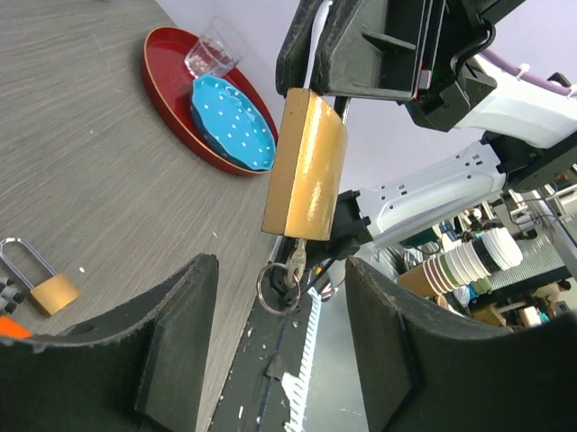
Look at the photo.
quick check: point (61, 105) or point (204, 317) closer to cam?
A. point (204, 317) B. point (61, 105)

A.

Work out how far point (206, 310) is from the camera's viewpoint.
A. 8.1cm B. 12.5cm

B.

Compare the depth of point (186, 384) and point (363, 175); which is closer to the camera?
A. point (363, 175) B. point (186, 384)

B.

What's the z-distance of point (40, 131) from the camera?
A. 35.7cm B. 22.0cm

A.

